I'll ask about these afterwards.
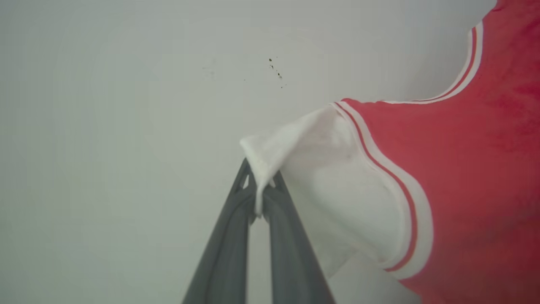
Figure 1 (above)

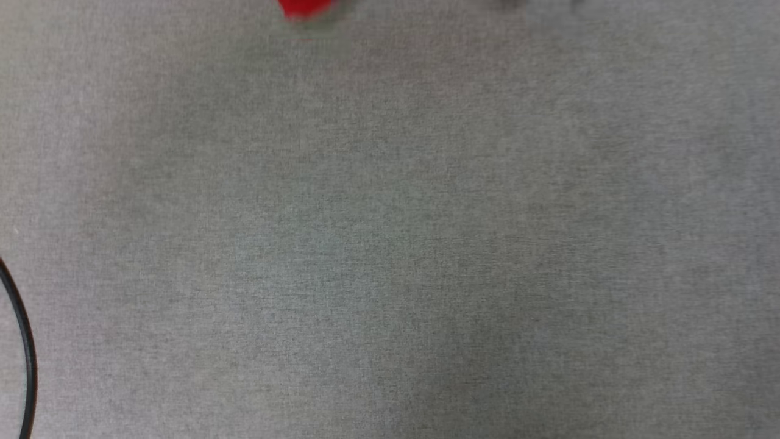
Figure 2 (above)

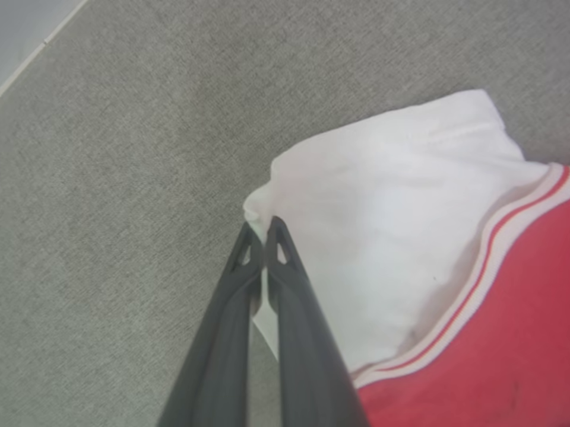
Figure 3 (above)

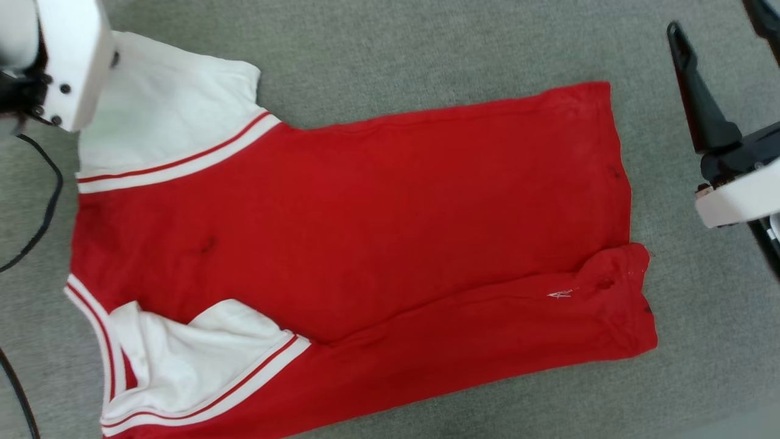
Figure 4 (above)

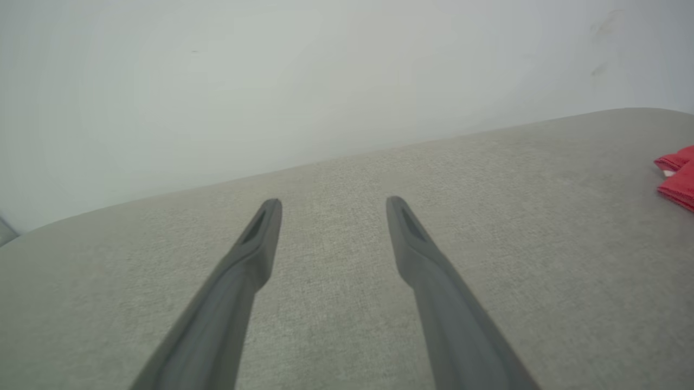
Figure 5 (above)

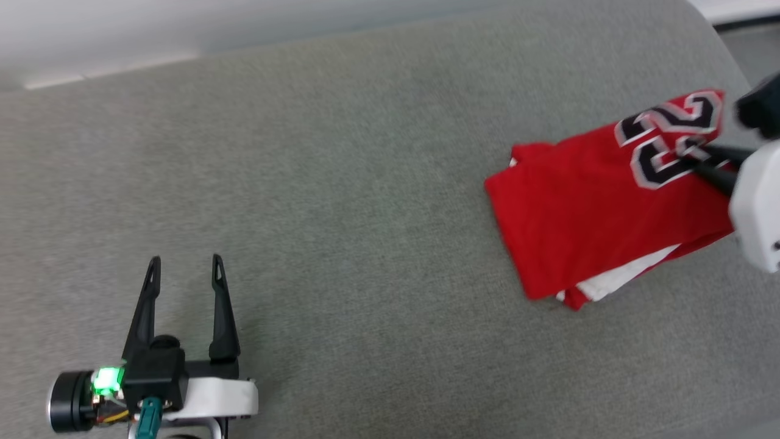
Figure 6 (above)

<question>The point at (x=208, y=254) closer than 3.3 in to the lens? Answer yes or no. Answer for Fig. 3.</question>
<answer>no</answer>
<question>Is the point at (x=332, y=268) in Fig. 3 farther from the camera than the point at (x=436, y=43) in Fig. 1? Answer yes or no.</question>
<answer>no</answer>
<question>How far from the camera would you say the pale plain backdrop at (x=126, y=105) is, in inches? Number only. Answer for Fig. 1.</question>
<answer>14.4</answer>
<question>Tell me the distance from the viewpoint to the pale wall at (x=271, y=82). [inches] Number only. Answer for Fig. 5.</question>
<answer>19.3</answer>
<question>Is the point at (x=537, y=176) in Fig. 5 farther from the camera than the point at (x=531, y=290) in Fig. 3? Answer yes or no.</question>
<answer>yes</answer>
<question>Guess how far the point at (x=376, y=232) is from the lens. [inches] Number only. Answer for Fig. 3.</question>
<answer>5.2</answer>
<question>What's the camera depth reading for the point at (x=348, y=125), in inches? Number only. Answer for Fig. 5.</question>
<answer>21.8</answer>
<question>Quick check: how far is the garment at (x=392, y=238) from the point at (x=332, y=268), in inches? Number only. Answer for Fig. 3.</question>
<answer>1.2</answer>
